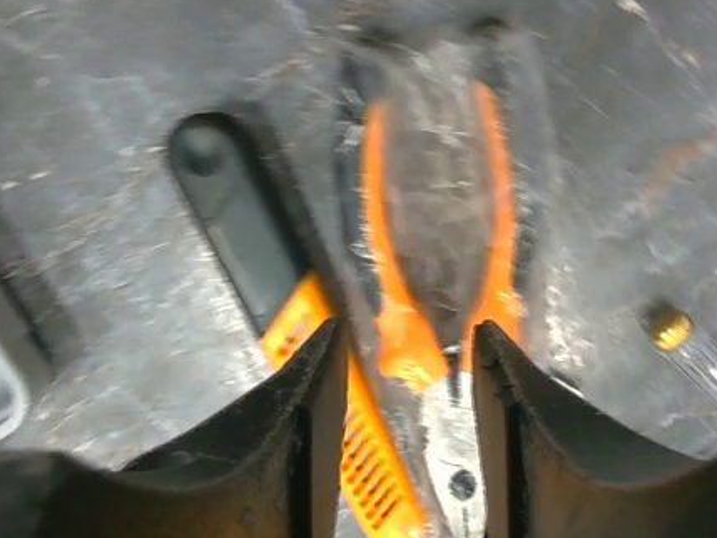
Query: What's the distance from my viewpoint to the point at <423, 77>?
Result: 19.9cm.
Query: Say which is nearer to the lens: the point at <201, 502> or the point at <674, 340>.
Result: The point at <201, 502>.
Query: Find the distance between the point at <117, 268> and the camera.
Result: 22.2cm.
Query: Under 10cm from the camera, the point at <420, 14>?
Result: No.
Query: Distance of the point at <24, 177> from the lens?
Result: 21.8cm.
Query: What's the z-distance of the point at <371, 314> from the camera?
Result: 21.6cm.
